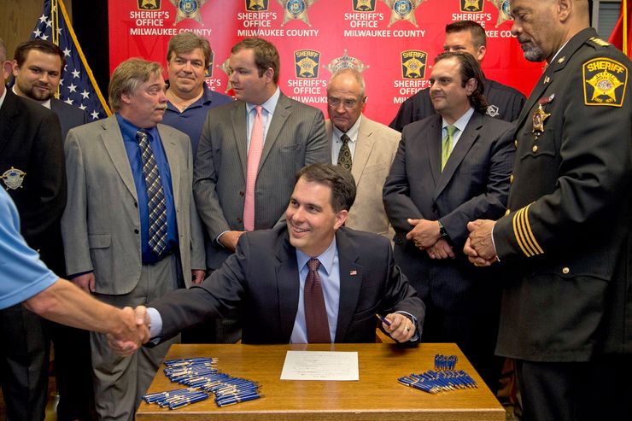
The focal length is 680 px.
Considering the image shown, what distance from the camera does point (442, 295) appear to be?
338 cm

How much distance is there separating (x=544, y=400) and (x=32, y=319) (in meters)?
2.34

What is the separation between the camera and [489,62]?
16.1 feet

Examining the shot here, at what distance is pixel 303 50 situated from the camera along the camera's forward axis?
4.97 meters

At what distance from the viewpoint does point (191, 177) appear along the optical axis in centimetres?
367

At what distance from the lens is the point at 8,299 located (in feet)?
5.51

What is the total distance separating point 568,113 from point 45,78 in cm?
305

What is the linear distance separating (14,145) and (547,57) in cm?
238

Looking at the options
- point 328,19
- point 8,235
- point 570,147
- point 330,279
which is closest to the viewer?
point 8,235

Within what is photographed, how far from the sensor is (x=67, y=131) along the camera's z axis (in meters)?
3.77

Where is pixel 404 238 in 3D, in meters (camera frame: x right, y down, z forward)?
(0.45, 0.14, 3.49)

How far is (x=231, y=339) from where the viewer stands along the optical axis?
12.0 ft

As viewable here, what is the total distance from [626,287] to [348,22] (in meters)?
3.25

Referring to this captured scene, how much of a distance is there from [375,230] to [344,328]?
138cm

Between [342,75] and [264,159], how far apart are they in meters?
0.75

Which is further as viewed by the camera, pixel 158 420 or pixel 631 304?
pixel 631 304

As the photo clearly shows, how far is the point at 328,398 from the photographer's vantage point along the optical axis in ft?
6.35

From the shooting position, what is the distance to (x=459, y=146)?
3.46 meters

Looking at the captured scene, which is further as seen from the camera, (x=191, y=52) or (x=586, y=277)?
(x=191, y=52)

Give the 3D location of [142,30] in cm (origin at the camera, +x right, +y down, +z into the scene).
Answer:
(-126, -131, 494)

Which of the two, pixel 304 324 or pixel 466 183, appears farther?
pixel 466 183

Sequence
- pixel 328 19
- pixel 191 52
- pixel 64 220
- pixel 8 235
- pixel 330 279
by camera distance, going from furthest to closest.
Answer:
pixel 328 19
pixel 191 52
pixel 64 220
pixel 330 279
pixel 8 235

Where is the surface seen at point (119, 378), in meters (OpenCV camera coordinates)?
(-0.98, 0.84, 3.39)
